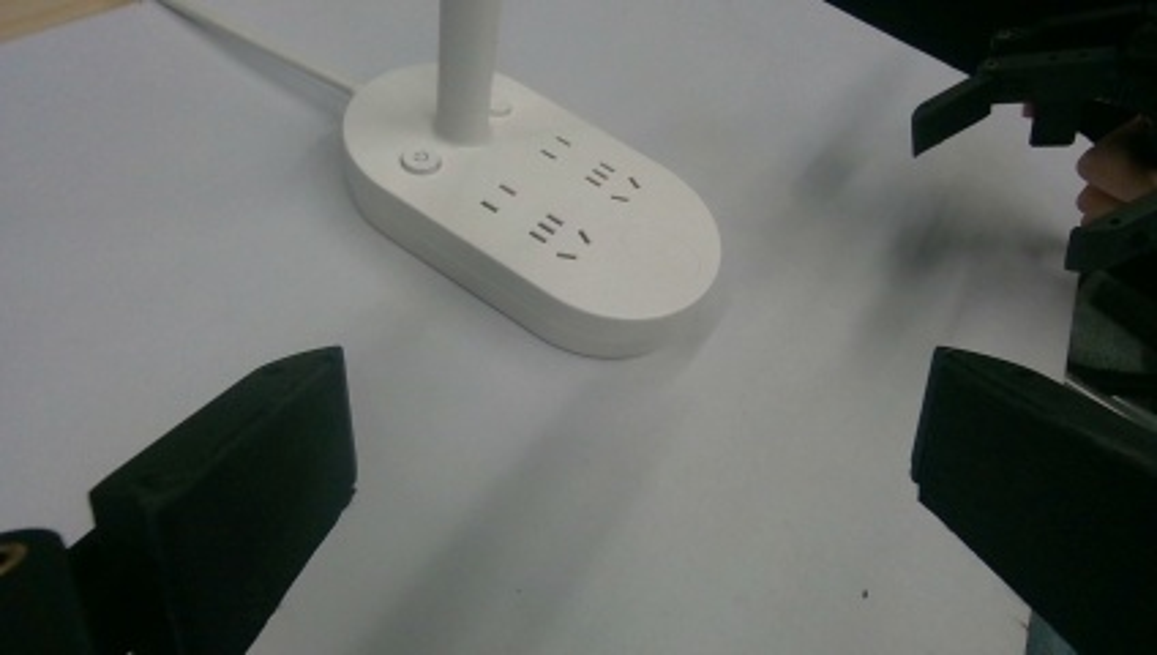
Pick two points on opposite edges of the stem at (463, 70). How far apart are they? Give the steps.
True size ≈ 2.0 cm
Edges: (440, 70), (492, 72)
Size in pixels = sqrt((492 - 440)^2 + (72 - 70)^2) = 52 px
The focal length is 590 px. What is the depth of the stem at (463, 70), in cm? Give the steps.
Depth = focal length * true size / size in pixels = 590 * 2.0 / 52 = 22.7 cm
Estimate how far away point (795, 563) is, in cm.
22.0
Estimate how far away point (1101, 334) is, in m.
0.338
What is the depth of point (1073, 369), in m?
0.319
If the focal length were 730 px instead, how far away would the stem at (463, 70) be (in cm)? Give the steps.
Depth = focal length * true size / size in pixels = 730 * 2.0 / 52 = 28.1 cm
